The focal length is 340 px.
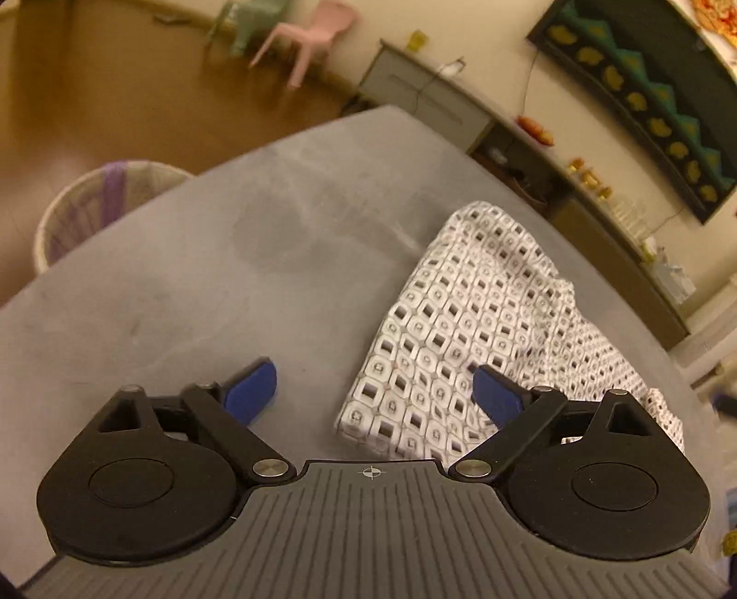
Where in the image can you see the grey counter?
[207, 286]

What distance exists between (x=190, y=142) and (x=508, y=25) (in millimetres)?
1665

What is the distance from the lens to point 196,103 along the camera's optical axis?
1237 millimetres

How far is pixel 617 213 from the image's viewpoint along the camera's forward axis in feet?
5.997

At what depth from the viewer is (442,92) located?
4.913ft

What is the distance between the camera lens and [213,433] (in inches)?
2.85

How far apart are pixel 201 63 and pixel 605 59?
2.303m

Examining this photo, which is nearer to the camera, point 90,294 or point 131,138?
point 90,294

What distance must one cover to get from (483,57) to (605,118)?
2.583 feet

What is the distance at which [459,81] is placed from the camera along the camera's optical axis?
1.542 meters

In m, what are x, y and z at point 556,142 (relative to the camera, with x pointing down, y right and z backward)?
(-0.887, 1.069, -1.691)

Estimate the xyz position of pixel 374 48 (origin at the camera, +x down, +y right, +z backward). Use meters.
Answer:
(-1.373, 0.000, -1.580)

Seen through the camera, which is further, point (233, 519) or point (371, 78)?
point (371, 78)

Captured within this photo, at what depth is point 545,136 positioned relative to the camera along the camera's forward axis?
158.6 cm

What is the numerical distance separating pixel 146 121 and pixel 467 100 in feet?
4.861

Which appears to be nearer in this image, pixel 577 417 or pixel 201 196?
pixel 577 417

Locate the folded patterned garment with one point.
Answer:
(484, 332)

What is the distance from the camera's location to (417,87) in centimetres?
149.0

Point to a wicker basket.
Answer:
(92,208)

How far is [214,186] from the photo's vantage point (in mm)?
294
